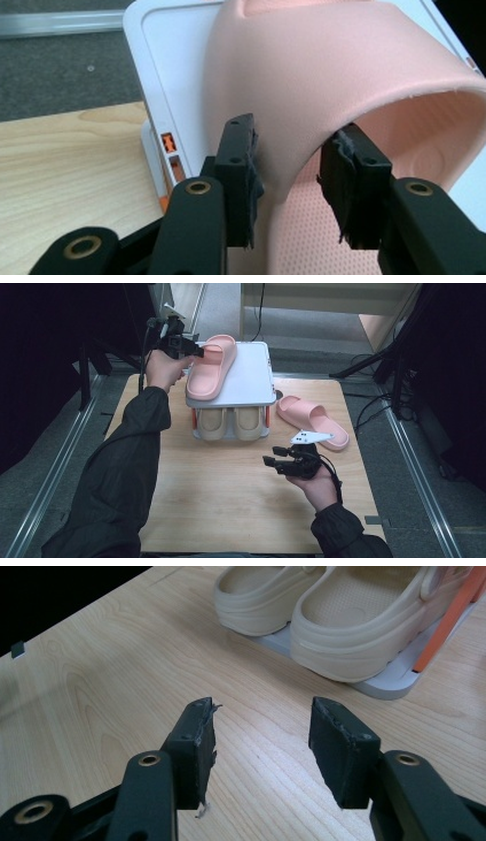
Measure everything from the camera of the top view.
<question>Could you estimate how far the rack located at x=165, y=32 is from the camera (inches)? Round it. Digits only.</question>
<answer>7</answer>
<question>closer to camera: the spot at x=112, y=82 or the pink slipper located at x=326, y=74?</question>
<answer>pink slipper located at x=326, y=74</answer>
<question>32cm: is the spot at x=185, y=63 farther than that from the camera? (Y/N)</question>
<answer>N</answer>
